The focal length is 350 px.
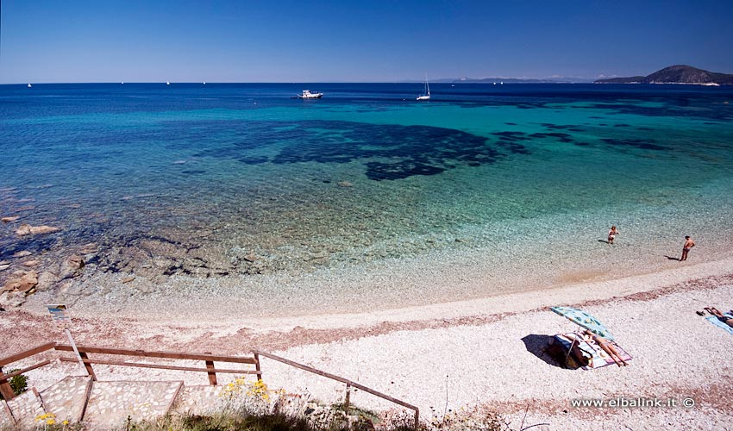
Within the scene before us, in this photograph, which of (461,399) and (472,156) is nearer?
(461,399)

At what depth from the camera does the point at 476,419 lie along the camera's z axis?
977cm

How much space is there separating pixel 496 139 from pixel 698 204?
27979 millimetres

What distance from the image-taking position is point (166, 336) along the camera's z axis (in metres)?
13.4

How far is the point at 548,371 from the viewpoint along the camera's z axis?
37.4ft

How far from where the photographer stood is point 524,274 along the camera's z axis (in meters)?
17.8

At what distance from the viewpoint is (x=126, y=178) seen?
33125 millimetres

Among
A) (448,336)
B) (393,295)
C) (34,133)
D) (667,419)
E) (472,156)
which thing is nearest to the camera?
(667,419)

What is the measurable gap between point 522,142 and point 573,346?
43.3 m

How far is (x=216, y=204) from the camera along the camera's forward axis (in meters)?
26.5

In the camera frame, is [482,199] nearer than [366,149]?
Yes

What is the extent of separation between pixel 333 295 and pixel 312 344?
371 cm

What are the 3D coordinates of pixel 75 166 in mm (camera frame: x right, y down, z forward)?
(-30387, -5087, 36812)

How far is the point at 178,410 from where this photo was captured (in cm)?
888

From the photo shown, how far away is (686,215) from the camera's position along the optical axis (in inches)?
946

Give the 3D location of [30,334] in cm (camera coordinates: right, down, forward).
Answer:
(-1276, 454, 1340)

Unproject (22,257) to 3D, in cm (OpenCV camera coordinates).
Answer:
(-1844, 224, 1892)

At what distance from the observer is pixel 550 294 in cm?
1608

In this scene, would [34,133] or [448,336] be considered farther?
[34,133]

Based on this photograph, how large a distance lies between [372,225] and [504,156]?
25298 millimetres

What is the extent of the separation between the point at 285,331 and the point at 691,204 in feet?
98.8

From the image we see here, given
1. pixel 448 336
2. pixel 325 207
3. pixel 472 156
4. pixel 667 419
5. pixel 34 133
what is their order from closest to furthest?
pixel 667 419
pixel 448 336
pixel 325 207
pixel 472 156
pixel 34 133

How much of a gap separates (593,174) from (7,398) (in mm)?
40660
